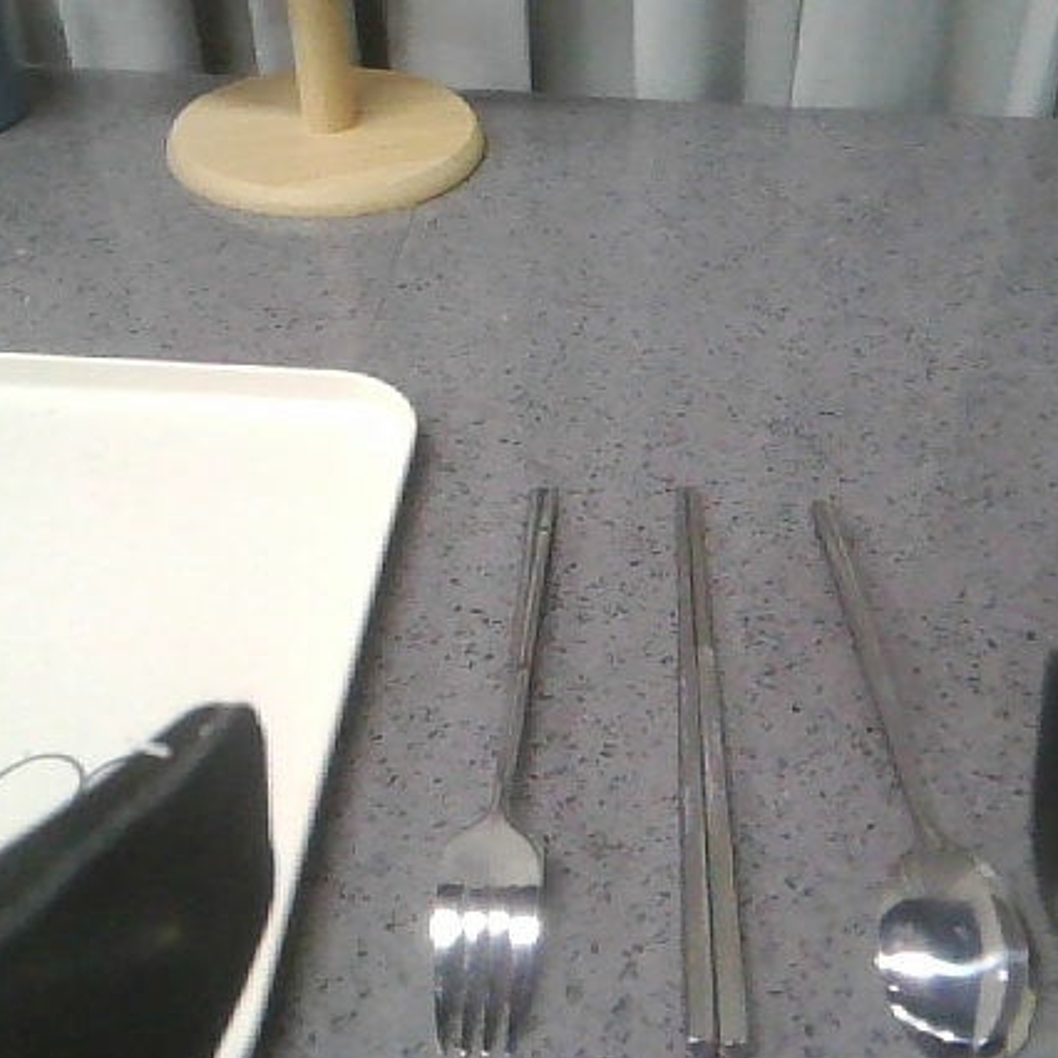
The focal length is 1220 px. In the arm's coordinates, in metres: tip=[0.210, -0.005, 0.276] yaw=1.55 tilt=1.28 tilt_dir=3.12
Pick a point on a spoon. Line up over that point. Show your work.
Spoon: pixel (952, 935)
Where the gripper would land: below the image
Error right in the image ~ 0.070 m
Error up in the image ~ 0.088 m
Image right, in the arm's axes = (cos(yaw), sin(yaw)) = (cos(1.55), sin(1.55)) = (0.021, 1.000)
Image up, in the arm's axes = (-sin(yaw), cos(yaw)) = (-1.000, 0.021)
Move = error right * image right + error up * image up = 0.070 * (0.021, 1.000) + 0.088 * (-1.000, 0.021) = (-0.087, 0.072) m
New position = tip + move = (0.210, -0.005) + (-0.087, 0.072) = (0.123, 0.067) m
Distance to move = sqrt((-0.087)**2 + 0.072**2) = 0.113 m
Lined up before moving (within 0.02 m)? 0.113 >= 0.02, so no
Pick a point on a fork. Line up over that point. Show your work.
Fork: pixel (488, 885)
Where the gripper would land: below the image
Error right in the image ~ -0.041 m
Error up in the image ~ 0.096 m
Image right, in the arm's axes = (cos(yaw), sin(yaw)) = (cos(1.55), sin(1.55)) = (0.021, 1.000)
Image up, in the arm's axes = (-sin(yaw), cos(yaw)) = (-1.000, 0.021)
Move = error right * image right + error up * image up = -0.041 * (0.021, 1.000) + 0.096 * (-1.000, 0.021) = (-0.097, -0.039) m
New position = tip + move = (0.210, -0.005) + (-0.097, -0.039) = (0.113, -0.044) m
Distance to move = sqrt((-0.097)**2 + (-0.039)**2) = 0.105 m
Lined up before moving (within 0.02 m)? 0.105 >= 0.02, so no
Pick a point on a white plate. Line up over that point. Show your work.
White plate: pixel (103, 550)
Where the gripper would land: below the image
Error right in the image ~ -0.169 m
Error up in the image ~ 0.208 m
Image right, in the arm's axes = (cos(yaw), sin(yaw)) = (cos(1.55), sin(1.55)) = (0.021, 1.000)
Image up, in the arm's axes = (-sin(yaw), cos(yaw)) = (-1.000, 0.021)
Move = error right * image right + error up * image up = -0.169 * (0.021, 1.000) + 0.208 * (-1.000, 0.021) = (-0.212, -0.165) m
New position = tip + move = (0.210, -0.005) + (-0.212, -0.165) = (-0.002, -0.170) m
Distance to move = sqrt((-0.212)**2 + (-0.165)**2) = 0.269 m
Lined up before moving (within 0.02 m)? 0.269 >= 0.02, so no
